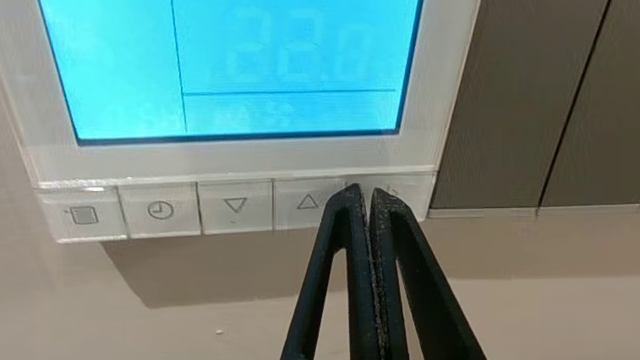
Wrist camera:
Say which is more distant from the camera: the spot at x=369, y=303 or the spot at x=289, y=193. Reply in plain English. Probably the spot at x=289, y=193.
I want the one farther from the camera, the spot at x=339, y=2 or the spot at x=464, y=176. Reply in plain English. The spot at x=464, y=176 is the more distant one.
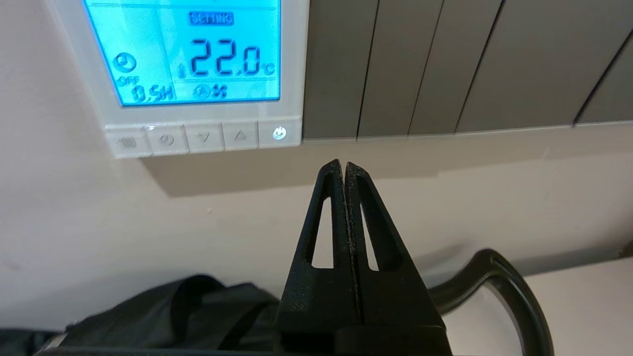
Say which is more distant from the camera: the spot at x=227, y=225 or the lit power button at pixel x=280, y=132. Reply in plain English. Probably the spot at x=227, y=225.
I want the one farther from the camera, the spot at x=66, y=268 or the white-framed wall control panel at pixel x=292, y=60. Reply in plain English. The spot at x=66, y=268 is the more distant one.
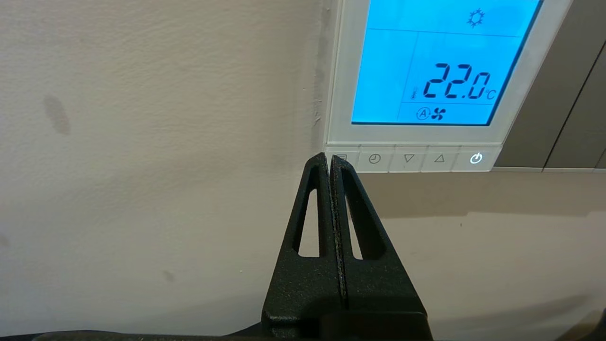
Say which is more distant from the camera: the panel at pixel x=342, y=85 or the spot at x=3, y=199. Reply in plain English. Probably the spot at x=3, y=199.
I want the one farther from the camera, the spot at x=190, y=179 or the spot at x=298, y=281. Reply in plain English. The spot at x=190, y=179 is the more distant one.
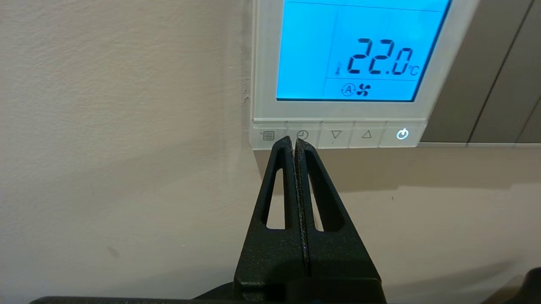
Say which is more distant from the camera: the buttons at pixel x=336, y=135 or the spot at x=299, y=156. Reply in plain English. Probably the buttons at pixel x=336, y=135.
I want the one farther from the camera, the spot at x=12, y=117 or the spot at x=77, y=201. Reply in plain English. The spot at x=77, y=201 is the more distant one.
